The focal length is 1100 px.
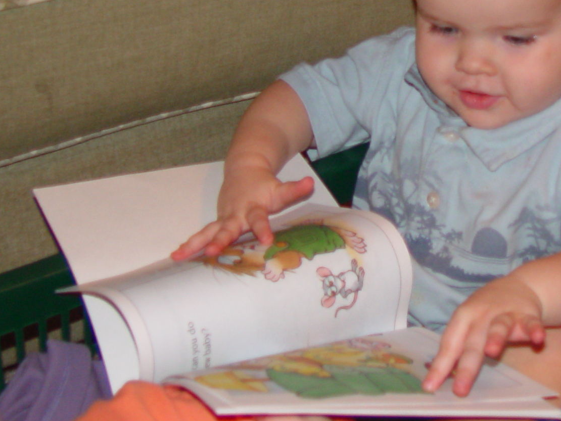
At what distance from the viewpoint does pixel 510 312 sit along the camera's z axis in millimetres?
632

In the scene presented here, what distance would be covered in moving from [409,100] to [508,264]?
0.15m

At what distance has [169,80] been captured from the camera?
2.78 feet

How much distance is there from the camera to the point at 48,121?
82cm

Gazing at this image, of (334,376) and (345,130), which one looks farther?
(345,130)

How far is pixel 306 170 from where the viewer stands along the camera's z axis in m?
0.84

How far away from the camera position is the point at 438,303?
0.82m

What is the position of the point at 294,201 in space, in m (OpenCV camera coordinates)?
(0.01, -0.01, 0.79)

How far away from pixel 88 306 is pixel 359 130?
0.28 m

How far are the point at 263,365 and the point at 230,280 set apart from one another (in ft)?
0.23

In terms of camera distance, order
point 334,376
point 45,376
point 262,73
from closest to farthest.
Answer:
1. point 334,376
2. point 45,376
3. point 262,73

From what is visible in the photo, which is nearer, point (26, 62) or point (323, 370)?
point (323, 370)

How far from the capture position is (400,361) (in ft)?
2.18

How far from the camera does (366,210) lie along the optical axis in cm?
82

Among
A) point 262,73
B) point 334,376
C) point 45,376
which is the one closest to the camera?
point 334,376

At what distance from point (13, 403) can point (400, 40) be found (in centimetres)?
39

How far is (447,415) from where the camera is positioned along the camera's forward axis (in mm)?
585

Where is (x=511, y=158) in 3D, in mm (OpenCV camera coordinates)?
(166, -37, 778)

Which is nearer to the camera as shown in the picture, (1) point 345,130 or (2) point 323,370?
(2) point 323,370

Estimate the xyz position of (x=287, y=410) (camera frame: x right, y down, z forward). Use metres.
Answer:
(0.00, 0.10, 0.56)

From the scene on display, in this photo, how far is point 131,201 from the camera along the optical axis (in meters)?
0.81

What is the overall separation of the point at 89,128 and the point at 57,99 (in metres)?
0.05

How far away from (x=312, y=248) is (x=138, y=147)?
0.78 feet
